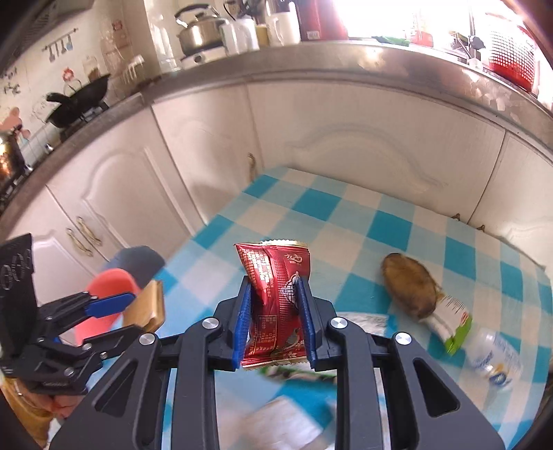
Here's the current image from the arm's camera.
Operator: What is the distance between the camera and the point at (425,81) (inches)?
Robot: 5.7 in
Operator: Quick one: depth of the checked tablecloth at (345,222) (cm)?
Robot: 27.0 cm
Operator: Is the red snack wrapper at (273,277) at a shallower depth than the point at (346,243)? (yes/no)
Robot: Yes
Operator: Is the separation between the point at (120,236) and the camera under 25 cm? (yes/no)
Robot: No
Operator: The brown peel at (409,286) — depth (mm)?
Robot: 173 mm
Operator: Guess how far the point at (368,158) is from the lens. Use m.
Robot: 0.284 m
